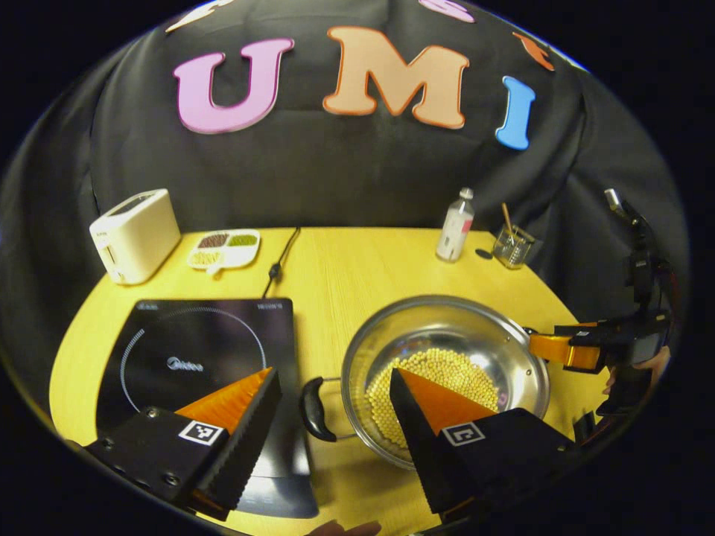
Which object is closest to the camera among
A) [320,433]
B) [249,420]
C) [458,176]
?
[249,420]

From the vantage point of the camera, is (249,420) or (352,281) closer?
(249,420)

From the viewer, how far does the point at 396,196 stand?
0.58 metres

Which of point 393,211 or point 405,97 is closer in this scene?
point 405,97

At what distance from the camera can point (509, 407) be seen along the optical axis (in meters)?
0.20

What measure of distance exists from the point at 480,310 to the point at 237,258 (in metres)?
0.45

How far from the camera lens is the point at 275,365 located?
0.23 metres

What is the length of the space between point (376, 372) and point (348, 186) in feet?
1.52

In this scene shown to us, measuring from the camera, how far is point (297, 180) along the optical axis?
0.51m

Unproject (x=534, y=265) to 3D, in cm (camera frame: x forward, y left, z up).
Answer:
(69.1, -64.6, 1.4)

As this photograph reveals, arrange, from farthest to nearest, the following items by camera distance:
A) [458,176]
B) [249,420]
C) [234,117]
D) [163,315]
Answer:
[458,176] → [234,117] → [163,315] → [249,420]

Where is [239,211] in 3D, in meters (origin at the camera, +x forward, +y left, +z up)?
(0.532, 0.294, 0.163)

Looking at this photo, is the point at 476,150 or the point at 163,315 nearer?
the point at 163,315

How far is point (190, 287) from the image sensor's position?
1.211ft

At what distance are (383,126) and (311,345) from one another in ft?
1.68

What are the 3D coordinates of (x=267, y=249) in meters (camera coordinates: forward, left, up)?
(0.505, 0.200, 0.049)

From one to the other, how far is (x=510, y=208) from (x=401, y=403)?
2.380 ft

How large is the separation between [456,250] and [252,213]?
1.627 ft

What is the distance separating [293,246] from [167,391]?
42.5cm

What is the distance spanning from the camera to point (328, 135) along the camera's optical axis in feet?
1.45

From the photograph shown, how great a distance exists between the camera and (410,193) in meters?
0.58

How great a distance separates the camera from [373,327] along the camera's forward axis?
0.818 ft

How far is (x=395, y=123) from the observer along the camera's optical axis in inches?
17.24
